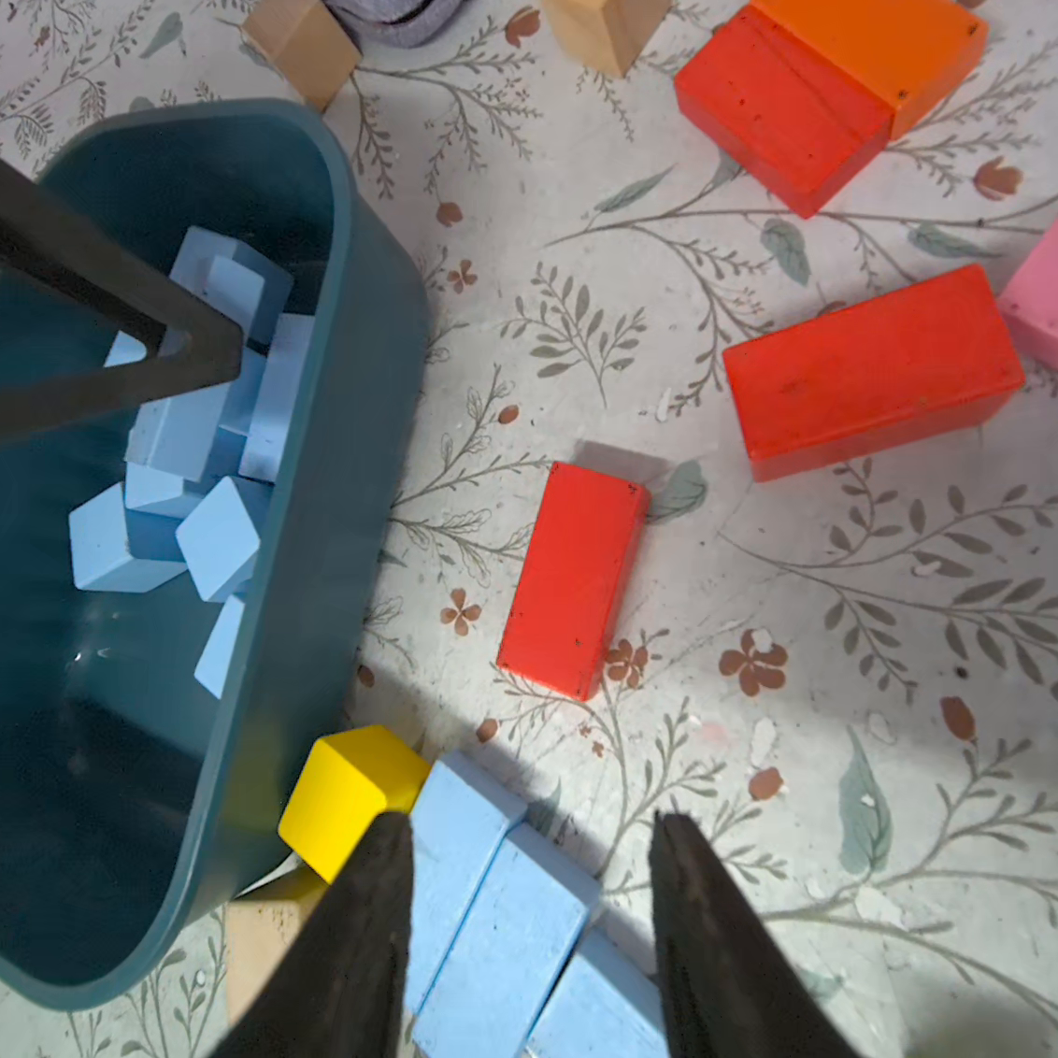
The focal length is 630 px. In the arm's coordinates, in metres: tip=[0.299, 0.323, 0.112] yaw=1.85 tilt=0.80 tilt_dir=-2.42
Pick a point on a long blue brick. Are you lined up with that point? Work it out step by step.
Long blue brick: pixel (597, 1026)
Going straight down, the gripper lands at: (667, 764)
Offset right in the picture: about -0.018 m
Offset up in the picture: about -0.058 m
Picture right, in the arm's axes = (cos(yaw), sin(yaw)) = (cos(1.85), sin(1.85)) = (-0.276, 0.961)
Picture up, in the arm's axes = (-sin(yaw), cos(yaw)) = (-0.961, -0.276)
Move = offset right * picture right + offset up * picture up = -0.018 * (-0.276, 0.961) + (-0.058) * (-0.961, -0.276) = (0.061, -0.001) m
New position = tip + move = (0.299, 0.323) + (0.061, -0.001) = (0.360, 0.322) m
Length of the move = sqrt(0.061^2 + (-0.001)^2) = 0.061 m
Lined up (within 0.02 m)? 0.061 >= 0.02, so no
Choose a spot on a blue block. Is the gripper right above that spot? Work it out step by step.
Blue block: pixel (535, 897)
Going straight down, the gripper lands at: (667, 764)
Offset right in the picture: about -0.034 m
Offset up in the picture: about -0.032 m
Picture right, in the arm's axes = (cos(yaw), sin(yaw)) = (cos(1.85), sin(1.85)) = (-0.276, 0.961)
Picture up, in the arm's axes = (-sin(yaw), cos(yaw)) = (-0.961, -0.276)
Move = offset right * picture right + offset up * picture up = -0.034 * (-0.276, 0.961) + (-0.032) * (-0.961, -0.276) = (0.040, -0.024) m
New position = tip + move = (0.299, 0.323) + (0.040, -0.024) = (0.339, 0.299) m
Length of the move = sqrt(0.040^2 + (-0.024)^2) = 0.047 m
Lined up (within 0.02 m)? 0.047 >= 0.02, so no
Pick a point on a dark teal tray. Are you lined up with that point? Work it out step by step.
Dark teal tray: pixel (74, 796)
Going straight down, the gripper lands at: (667, 764)
Offset right in the picture: about -0.220 m
Offset up in the picture: about -0.022 m
Picture right, in the arm's axes = (cos(yaw), sin(yaw)) = (cos(1.85), sin(1.85)) = (-0.276, 0.961)
Picture up, in the arm's axes = (-sin(yaw), cos(yaw)) = (-0.961, -0.276)
Move = offset right * picture right + offset up * picture up = -0.220 * (-0.276, 0.961) + (-0.022) * (-0.961, -0.276) = (0.082, -0.205) m
New position = tip + move = (0.299, 0.323) + (0.082, -0.205) = (0.381, 0.118) m
Length of the move = sqrt(0.082^2 + (-0.205)^2) = 0.221 m
Lined up (within 0.02 m)? 0.221 >= 0.02, so no
